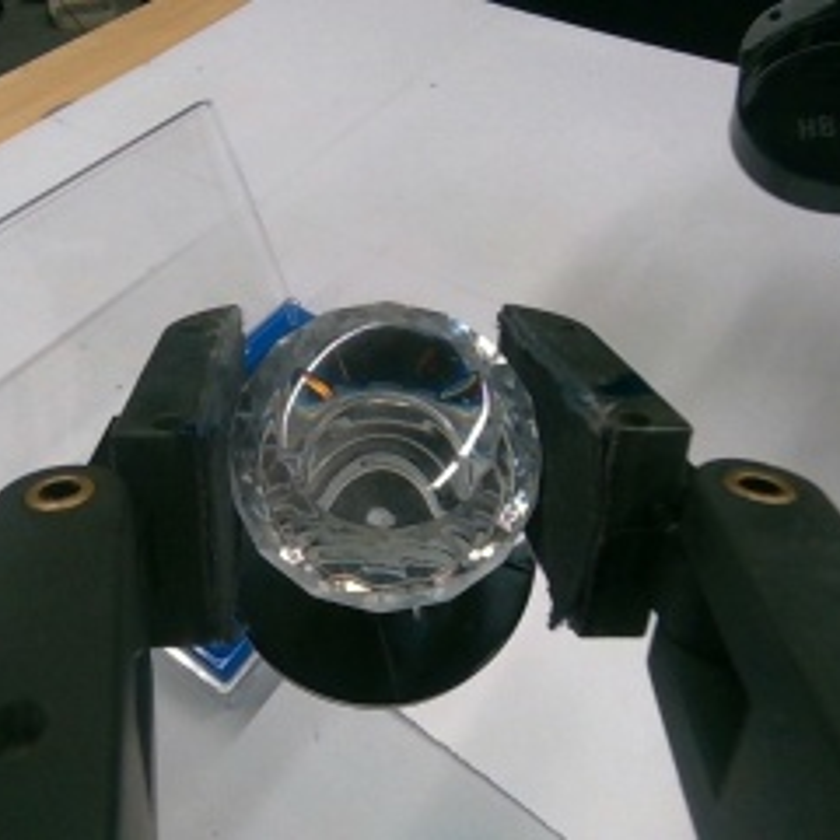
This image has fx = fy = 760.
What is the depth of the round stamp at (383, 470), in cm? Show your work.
Actual size ≈ 3.8 cm
Edge pixels: (383, 302), (383, 610)
Size in pixels = 610 − 302 = 308 px
Distance from the camera = focal length × actual size ÷ size in pixels = 760 × 3.8 ÷ 308 = 9.4 cm
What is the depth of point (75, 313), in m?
0.254
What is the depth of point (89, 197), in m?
0.240
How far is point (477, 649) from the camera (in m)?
0.107
